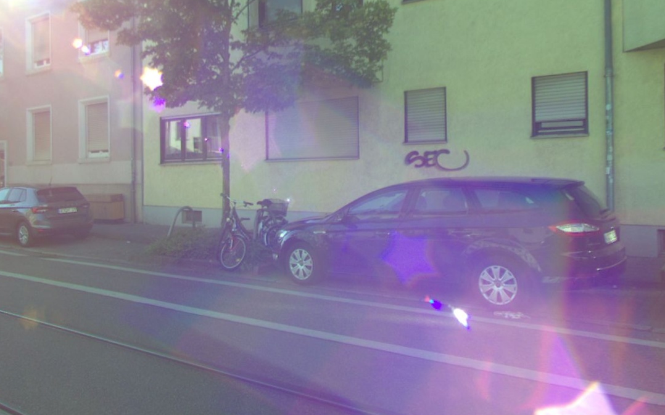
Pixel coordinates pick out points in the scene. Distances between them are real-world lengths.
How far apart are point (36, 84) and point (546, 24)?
16642 mm

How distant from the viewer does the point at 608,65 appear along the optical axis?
10.4 metres

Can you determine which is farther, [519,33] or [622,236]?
[519,33]

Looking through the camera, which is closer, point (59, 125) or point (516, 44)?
point (516, 44)

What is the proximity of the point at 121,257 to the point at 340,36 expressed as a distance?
238 inches

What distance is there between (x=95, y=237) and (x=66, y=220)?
1.41 metres

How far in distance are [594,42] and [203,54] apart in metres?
6.55

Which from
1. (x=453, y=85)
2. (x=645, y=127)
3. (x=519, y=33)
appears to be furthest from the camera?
(x=453, y=85)

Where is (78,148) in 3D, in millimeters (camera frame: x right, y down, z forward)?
(-8117, -1807, 18764)

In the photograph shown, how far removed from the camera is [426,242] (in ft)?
25.5

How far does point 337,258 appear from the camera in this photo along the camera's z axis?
862 cm

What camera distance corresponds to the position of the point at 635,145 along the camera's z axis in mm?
10254

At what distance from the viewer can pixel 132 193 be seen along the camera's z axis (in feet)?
56.0

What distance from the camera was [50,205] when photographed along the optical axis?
13833mm

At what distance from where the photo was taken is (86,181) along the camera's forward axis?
1853 cm

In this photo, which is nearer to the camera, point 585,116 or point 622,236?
point 622,236

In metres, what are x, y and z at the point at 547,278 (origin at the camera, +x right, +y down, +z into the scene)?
(2.28, 0.73, 7.06)

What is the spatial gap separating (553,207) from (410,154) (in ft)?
17.6

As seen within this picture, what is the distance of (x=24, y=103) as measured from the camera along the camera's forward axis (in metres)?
20.5

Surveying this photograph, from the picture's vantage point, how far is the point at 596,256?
22.6 ft

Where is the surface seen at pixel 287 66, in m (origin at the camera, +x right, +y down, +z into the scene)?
(-0.79, -2.39, 10.55)

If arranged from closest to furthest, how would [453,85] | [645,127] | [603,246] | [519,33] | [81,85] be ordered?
[603,246]
[645,127]
[519,33]
[453,85]
[81,85]

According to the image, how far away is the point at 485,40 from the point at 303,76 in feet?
11.1
